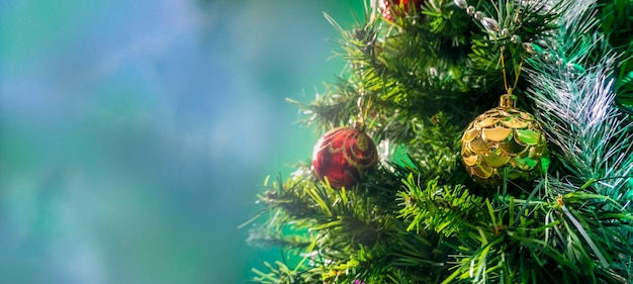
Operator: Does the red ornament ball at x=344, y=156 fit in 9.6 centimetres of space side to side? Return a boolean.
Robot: true
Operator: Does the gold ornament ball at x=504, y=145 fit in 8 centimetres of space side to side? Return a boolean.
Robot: true
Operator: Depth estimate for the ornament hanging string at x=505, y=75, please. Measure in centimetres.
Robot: 47.2 centimetres
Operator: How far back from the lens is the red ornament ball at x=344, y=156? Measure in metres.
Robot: 0.535 metres
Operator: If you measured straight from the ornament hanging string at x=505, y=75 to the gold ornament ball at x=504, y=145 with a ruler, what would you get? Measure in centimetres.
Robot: 6.8 centimetres
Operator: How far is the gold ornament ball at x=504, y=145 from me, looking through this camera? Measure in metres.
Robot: 0.430 metres
